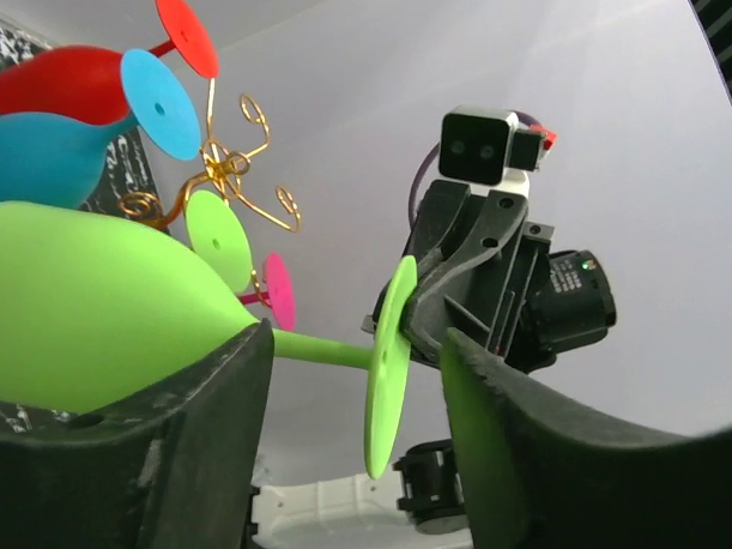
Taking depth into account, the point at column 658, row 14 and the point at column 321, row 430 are 90 centimetres apart.
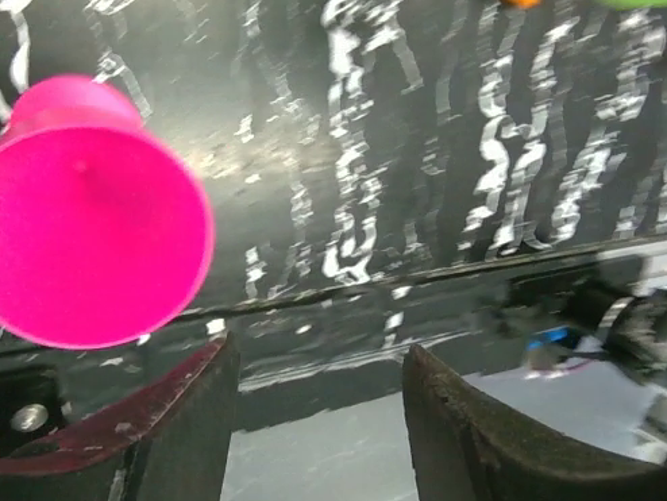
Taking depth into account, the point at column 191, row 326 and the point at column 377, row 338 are 17 centimetres apart.
